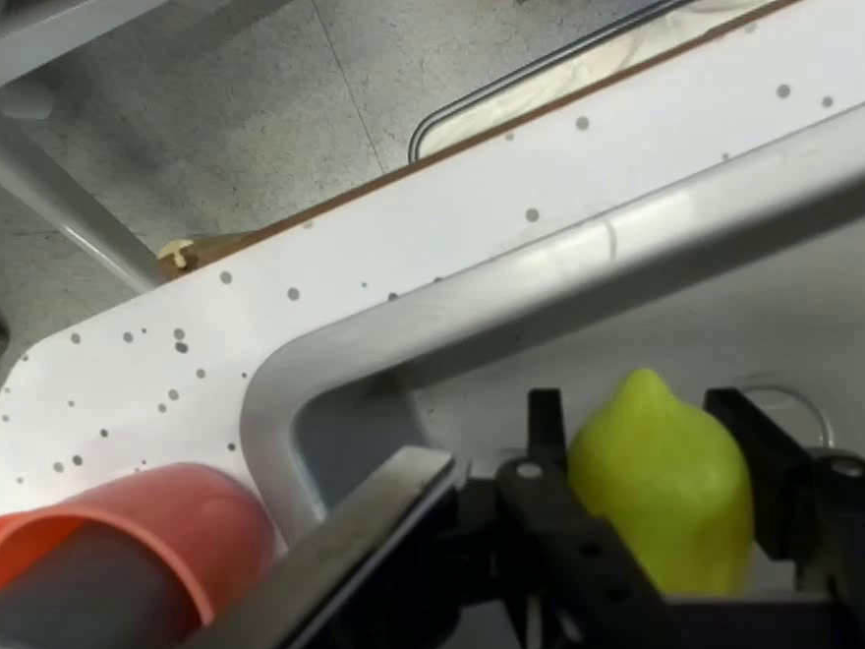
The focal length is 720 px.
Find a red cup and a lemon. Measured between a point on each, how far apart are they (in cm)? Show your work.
Red cup: at (181, 507), depth: about 16.1 cm
Lemon: at (657, 465), depth: about 14.8 cm
Gap across the image: about 10.4 cm
Depth gap = 16.1 - 14.8 = 1.3 cm
Total distance = sqrt(gap across the image^2 + depth gap^2) = sqrt(10.4^2 + 1.3^2) = 10.5 cm
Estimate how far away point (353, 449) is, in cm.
18.8
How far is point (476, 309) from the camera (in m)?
0.159
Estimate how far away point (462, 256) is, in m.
0.159
